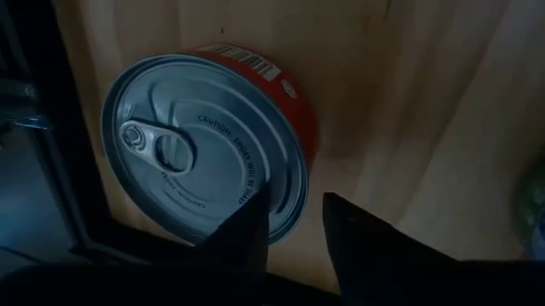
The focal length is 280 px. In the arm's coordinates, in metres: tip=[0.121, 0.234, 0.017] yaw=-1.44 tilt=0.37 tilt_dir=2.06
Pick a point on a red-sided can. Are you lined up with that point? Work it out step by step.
Red-sided can: pixel (204, 149)
Where the gripper would land: (299, 203)
Offset right in the image ≈ -0.033 m
Offset up in the image ≈ 0.024 m
Image right, in the arm's axes = (cos(yaw), sin(yaw)) = (cos(-1.44), sin(-1.44)) = (0.130, -0.991)
Image up, in the arm's axes = (-sin(yaw), cos(yaw)) = (0.991, 0.130)
Move = offset right × image right + offset up × image up = -0.033 × (0.130, -0.991) + 0.024 × (0.991, 0.130) = (0.019, 0.036) m
New position = tip + move = (0.121, 0.234) + (0.019, 0.036) = (0.140, 0.270) m
Distance to move = √(0.019² + 0.036²) = 0.041 m
Lined up (within 0.02 m)? 0.041 ≥ 0.02, so no
